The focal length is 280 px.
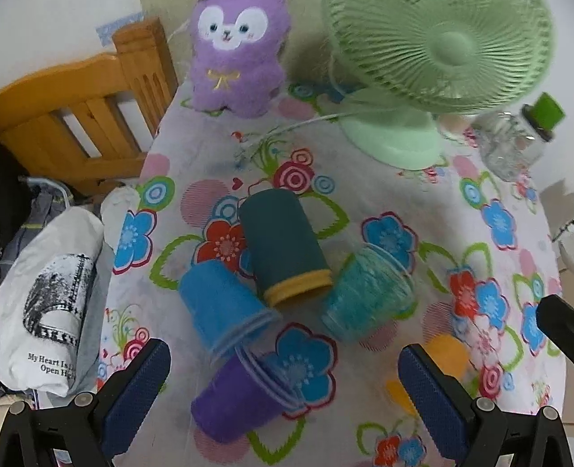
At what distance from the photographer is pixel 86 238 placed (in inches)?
17.02

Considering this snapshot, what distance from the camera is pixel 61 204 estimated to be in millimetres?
574

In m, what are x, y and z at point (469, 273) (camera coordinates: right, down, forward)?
(0.243, 0.047, 0.304)

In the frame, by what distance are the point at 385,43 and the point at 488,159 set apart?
346mm

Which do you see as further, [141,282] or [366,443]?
[141,282]

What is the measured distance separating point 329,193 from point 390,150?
11.8 centimetres

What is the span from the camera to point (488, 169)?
0.392 m

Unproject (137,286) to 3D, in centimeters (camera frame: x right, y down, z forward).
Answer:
(-16.7, 5.6, 26.9)

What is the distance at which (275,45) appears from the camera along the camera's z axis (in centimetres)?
30.2

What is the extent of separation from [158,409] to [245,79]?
0.404 m

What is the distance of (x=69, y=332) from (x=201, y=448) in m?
0.296

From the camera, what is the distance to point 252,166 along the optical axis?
0.344 metres

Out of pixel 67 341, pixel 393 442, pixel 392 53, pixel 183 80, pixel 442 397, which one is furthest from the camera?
pixel 183 80

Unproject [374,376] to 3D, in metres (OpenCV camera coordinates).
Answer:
(0.093, 0.147, 0.248)

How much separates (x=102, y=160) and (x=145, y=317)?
516 millimetres

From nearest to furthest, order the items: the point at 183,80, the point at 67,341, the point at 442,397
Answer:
the point at 442,397 → the point at 67,341 → the point at 183,80

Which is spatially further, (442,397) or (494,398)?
(494,398)

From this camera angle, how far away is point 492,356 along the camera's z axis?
0.258 m

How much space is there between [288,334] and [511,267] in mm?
350

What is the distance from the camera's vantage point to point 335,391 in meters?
0.240

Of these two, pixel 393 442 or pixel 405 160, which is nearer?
pixel 393 442

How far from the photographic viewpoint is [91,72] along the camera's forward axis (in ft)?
1.046

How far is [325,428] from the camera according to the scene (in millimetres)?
222
